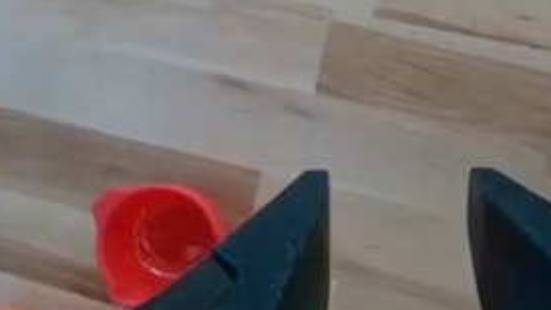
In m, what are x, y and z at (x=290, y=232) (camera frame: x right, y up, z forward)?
(0.002, -0.009, 0.081)

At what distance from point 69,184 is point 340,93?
0.520ft

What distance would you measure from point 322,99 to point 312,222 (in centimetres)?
25.0

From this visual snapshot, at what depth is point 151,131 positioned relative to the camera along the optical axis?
0.358m

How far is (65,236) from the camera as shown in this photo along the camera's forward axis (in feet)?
1.229

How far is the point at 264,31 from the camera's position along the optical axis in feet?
1.107

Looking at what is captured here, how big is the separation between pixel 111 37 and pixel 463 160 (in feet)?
0.652

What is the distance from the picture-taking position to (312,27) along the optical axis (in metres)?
0.330

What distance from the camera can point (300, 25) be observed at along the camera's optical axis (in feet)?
1.089

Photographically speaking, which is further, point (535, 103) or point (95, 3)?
point (95, 3)

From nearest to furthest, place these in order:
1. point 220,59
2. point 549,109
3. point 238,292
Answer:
point 238,292 → point 549,109 → point 220,59

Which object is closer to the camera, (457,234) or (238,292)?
(238,292)

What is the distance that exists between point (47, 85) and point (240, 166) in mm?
120

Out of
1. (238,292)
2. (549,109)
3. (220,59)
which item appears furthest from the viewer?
(220,59)

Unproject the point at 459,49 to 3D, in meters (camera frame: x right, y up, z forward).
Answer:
(0.091, 0.052, 0.310)

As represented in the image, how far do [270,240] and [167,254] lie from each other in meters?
0.280

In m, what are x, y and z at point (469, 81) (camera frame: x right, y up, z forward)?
(0.095, 0.036, 0.310)

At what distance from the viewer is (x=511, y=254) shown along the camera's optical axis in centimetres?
8.4

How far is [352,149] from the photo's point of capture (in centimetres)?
32.8

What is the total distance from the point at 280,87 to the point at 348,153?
4.9 cm

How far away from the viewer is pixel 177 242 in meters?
0.350

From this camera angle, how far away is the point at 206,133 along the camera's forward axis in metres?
0.349
